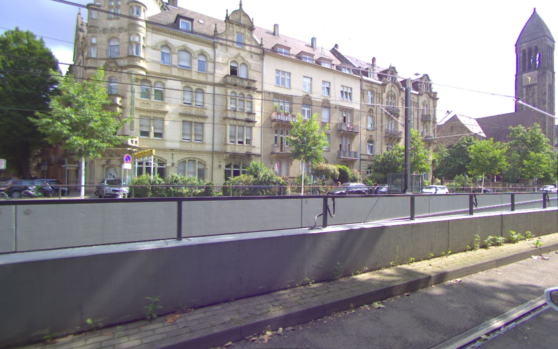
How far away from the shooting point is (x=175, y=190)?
22.9 metres

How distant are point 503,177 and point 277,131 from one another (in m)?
53.0

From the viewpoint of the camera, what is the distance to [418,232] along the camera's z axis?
16.3ft

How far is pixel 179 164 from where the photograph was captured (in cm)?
2913

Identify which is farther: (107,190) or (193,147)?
(193,147)

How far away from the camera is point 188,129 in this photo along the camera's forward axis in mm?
29417

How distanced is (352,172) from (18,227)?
3263 centimetres

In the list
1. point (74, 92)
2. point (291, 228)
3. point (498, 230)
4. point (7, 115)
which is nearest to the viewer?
point (498, 230)

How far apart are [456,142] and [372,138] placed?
3395 centimetres

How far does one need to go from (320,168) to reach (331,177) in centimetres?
538

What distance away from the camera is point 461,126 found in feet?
259

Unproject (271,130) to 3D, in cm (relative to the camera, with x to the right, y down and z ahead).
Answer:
(-111, -536, 3426)

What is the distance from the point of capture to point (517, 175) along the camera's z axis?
59139 millimetres

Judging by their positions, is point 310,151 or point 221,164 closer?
point 310,151

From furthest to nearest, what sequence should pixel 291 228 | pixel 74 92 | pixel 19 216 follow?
pixel 74 92 > pixel 291 228 > pixel 19 216

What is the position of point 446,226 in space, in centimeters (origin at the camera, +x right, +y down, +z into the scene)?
(315, 91, 545)

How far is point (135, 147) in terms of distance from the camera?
26465 mm

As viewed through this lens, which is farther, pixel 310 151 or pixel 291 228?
pixel 310 151

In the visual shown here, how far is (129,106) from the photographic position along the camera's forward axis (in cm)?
2649

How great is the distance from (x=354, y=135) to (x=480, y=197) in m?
21.2

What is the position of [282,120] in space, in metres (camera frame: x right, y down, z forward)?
(0.22, -6.44, 34.06)

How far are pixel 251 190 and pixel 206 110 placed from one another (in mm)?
10118

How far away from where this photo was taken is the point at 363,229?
15.4 metres
